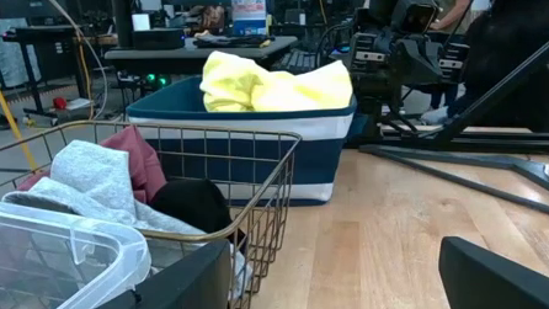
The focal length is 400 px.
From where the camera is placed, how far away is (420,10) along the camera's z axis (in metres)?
0.551

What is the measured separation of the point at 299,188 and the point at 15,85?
16.672ft

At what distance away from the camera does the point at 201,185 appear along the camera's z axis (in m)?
0.363

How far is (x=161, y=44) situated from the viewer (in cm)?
116.7

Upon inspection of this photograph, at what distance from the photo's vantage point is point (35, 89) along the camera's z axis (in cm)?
463.5

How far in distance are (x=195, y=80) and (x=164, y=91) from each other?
0.313 ft

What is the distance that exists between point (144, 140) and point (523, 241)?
43.7cm

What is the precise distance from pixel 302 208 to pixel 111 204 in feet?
0.806

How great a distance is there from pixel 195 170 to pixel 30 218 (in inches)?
12.06

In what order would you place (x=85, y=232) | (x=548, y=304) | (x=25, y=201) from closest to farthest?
(x=548, y=304) → (x=85, y=232) → (x=25, y=201)

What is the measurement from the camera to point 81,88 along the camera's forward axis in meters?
4.882

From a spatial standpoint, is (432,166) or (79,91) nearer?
(432,166)

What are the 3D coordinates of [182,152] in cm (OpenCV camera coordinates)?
(-10.9, -0.2, 48.5)

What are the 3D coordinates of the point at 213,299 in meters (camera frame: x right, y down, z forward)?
(-0.014, 0.033, 0.089)

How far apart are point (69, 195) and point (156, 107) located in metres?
0.302

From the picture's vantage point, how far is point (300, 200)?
516 mm

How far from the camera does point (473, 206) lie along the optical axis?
1.670 feet

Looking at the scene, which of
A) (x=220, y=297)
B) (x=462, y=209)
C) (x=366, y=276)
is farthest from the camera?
(x=462, y=209)

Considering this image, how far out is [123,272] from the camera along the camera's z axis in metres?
0.152

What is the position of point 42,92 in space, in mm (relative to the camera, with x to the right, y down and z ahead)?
(-2740, -719, 4901)

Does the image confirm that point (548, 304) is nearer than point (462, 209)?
Yes

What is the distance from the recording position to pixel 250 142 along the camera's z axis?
0.474 metres

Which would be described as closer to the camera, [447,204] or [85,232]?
[85,232]
